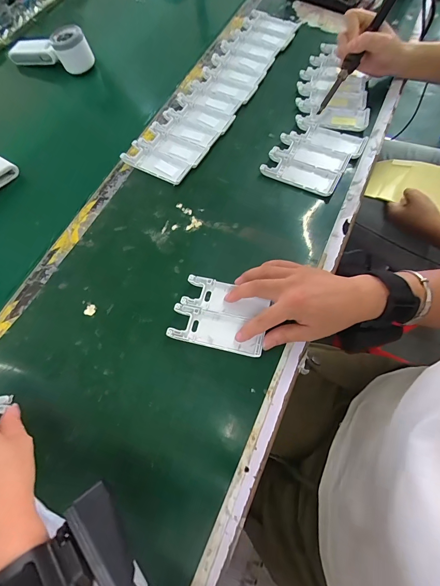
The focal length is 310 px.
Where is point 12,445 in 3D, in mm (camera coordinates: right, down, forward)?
(-168, 123, 250)

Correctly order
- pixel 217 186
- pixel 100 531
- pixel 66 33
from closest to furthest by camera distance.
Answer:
pixel 100 531 → pixel 217 186 → pixel 66 33

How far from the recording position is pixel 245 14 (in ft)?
2.047

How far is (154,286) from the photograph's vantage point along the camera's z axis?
1.244ft

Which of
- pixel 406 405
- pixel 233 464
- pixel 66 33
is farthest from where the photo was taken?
pixel 66 33

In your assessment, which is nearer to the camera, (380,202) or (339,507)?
(339,507)

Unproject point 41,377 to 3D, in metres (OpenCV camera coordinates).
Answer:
(-0.193, 0.091, 0.331)

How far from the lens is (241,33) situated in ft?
1.889

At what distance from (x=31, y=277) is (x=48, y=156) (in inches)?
27.29

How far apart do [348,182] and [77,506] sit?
0.459 m

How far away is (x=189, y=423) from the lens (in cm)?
31.1

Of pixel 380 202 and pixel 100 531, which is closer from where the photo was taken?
pixel 100 531

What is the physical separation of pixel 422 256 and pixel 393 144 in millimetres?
328

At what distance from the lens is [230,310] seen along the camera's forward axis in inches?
13.93

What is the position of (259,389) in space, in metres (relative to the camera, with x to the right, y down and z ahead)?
(0.041, 0.100, 0.320)

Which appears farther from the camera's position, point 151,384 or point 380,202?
point 380,202

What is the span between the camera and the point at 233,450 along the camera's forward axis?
0.993 ft

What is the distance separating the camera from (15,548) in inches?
7.83

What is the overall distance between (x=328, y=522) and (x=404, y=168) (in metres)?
0.588

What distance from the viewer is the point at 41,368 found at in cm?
33.6

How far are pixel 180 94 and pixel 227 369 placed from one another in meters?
0.461

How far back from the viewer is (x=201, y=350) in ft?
1.110

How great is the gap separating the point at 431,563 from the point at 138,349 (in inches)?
11.08
